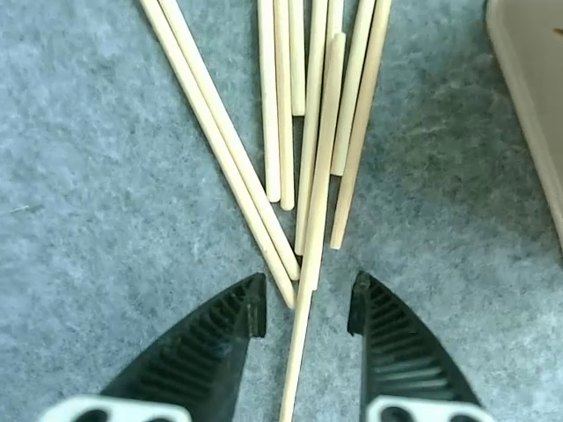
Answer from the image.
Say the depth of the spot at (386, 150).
16 centimeters
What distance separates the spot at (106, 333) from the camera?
17 centimeters
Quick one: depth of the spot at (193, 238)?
16 centimeters
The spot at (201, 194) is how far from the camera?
16 centimeters
